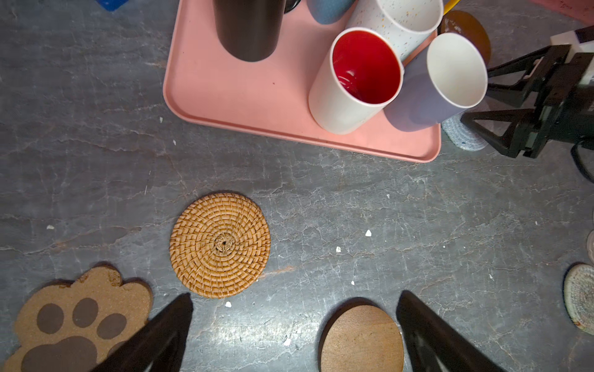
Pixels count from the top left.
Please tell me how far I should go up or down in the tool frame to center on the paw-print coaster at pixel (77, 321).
108 millimetres down
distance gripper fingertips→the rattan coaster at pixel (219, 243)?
166 millimetres
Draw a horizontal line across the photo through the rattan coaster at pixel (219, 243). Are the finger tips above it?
No
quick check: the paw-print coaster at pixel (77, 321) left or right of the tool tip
Left
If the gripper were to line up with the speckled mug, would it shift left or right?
Right
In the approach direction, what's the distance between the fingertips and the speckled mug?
257 millimetres
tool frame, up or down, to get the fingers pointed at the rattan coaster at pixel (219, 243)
Down
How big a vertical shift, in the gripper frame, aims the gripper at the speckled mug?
142 millimetres up
